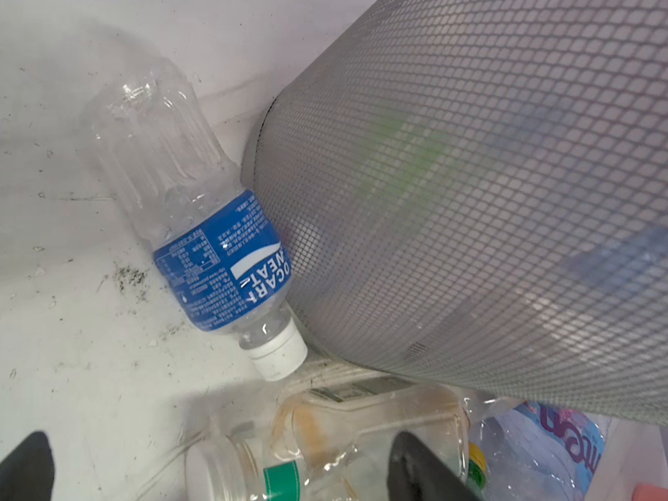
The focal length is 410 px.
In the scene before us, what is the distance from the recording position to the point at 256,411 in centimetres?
25.0

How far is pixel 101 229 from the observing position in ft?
0.648

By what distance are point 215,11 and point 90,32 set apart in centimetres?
9.7

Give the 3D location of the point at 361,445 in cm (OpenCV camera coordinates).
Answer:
(1.1, 9.6, 23.3)

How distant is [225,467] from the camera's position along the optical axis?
0.194 meters

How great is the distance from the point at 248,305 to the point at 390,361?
0.316ft

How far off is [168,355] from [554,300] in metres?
0.175

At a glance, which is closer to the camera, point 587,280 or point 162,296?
point 587,280

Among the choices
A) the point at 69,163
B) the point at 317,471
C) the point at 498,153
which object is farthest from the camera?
the point at 317,471

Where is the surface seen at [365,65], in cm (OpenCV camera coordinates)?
(1.2, -7.8, 18.8)

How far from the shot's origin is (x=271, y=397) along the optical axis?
0.258 meters

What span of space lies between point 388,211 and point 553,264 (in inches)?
2.25

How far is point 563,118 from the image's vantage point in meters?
0.128

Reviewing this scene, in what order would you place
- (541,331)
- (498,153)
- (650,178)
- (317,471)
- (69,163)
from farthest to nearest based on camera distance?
1. (317,471)
2. (69,163)
3. (541,331)
4. (498,153)
5. (650,178)

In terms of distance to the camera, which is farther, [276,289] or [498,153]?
[276,289]

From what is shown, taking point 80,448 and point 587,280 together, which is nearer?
point 587,280

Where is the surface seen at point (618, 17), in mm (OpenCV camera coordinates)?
(66, -54, 118)

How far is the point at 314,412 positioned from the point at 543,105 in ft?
0.573

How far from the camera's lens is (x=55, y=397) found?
0.172 m

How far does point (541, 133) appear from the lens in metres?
0.133

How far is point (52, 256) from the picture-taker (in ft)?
0.585

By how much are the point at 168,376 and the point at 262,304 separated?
7.1 centimetres

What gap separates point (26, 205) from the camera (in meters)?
0.172
